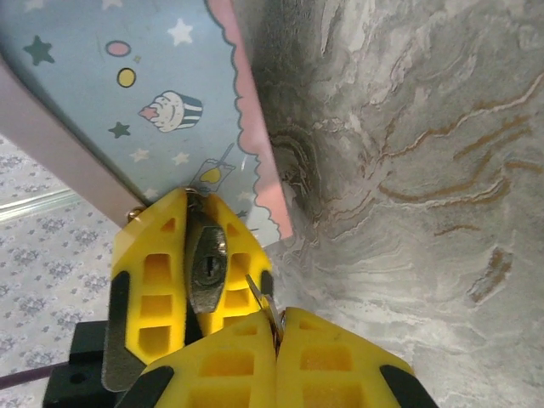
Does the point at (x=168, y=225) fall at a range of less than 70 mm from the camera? no
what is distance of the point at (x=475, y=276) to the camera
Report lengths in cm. Looks like 9.9 cm.
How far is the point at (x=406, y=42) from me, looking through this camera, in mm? It's 95 mm away.
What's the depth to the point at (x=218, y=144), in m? 0.122 m, roughly.
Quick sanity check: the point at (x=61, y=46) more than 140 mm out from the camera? no
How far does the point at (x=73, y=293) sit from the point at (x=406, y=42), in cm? They're about 80.6 cm apart.
